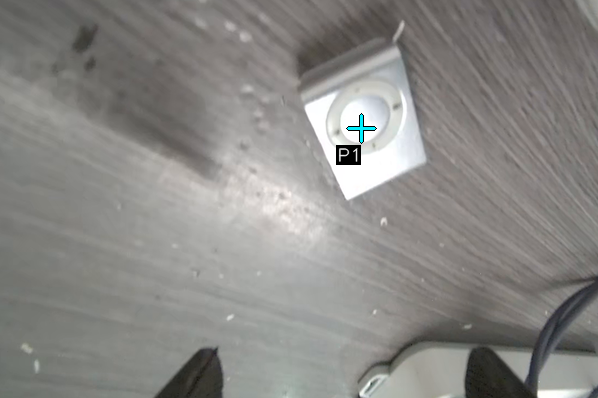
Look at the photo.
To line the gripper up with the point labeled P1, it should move 0.7 centimetres right and 5.1 centimetres up.
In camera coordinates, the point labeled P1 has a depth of 10.1 centimetres.
